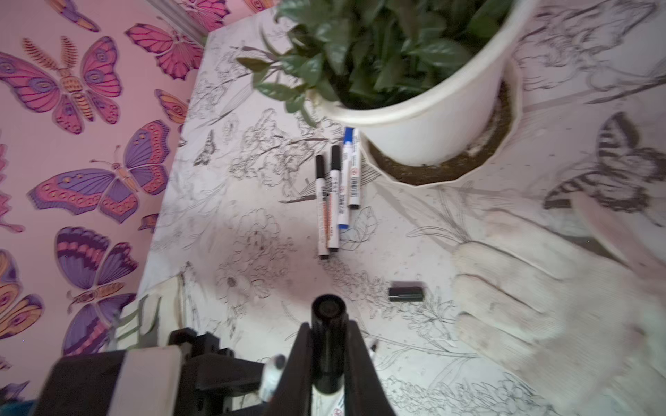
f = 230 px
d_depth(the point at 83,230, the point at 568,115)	12.6 inches
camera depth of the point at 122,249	23.5 inches
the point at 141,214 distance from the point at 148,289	7.7 inches
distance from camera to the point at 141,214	24.3 inches
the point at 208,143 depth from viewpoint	20.6 inches
